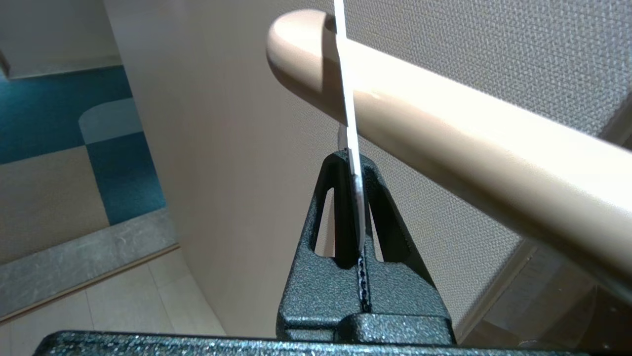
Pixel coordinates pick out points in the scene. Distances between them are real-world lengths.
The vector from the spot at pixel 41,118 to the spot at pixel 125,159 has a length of 0.71 m.
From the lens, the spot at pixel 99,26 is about 2.37 m away.
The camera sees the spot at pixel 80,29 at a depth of 2.31 m.
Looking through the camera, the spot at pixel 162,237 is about 1.25 m away.
